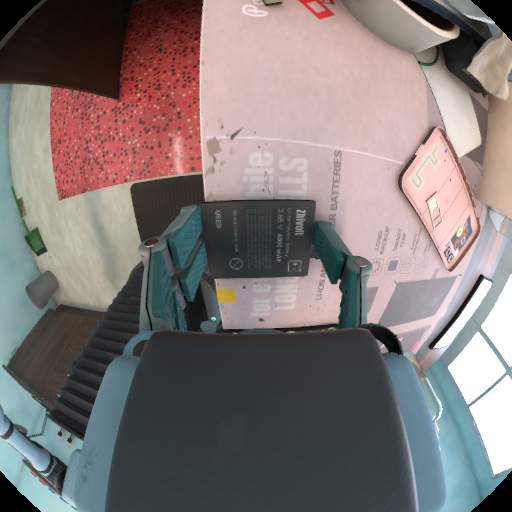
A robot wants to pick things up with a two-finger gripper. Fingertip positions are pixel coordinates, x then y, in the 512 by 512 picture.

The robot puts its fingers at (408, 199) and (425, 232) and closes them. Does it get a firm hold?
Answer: No

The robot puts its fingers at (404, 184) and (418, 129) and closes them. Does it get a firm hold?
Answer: No

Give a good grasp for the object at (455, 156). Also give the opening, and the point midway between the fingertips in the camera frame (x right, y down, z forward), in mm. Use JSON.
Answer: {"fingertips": [[450, 181], [461, 143]], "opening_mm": 44, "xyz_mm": [189, -88, 106]}

